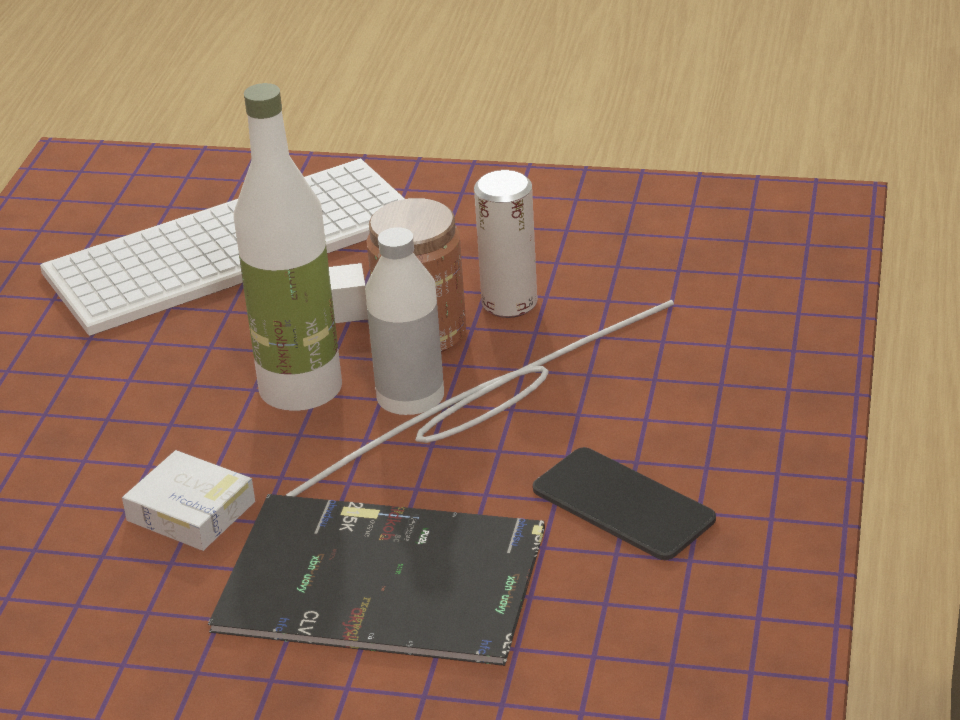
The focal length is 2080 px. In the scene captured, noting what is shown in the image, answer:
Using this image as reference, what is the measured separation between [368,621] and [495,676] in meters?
0.11

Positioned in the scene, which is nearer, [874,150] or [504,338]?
[504,338]

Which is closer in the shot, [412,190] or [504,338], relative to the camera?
[504,338]

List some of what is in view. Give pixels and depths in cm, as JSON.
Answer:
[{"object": "bottle", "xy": [404, 328], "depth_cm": 178.7}, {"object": "keyboard", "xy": [198, 253], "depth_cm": 204.5}]

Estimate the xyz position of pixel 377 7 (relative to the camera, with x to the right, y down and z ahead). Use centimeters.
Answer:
(-20.2, -69.6, 409.6)

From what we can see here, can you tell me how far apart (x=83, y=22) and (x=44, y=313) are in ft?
7.32

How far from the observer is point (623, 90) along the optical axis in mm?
3765

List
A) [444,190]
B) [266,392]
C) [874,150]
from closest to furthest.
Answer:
[266,392] → [444,190] → [874,150]

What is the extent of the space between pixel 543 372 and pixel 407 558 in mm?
276

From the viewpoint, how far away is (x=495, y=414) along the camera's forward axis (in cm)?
183.1

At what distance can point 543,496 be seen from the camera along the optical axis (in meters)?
1.73

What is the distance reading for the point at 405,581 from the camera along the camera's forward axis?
1.65m

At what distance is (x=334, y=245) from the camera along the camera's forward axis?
6.761 ft

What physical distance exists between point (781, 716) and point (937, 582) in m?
1.20

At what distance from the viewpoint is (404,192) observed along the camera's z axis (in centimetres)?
215.1

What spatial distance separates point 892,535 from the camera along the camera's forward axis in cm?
273.7

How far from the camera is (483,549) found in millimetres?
1674

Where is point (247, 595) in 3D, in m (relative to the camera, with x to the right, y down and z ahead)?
(-0.184, 0.187, 1.645)
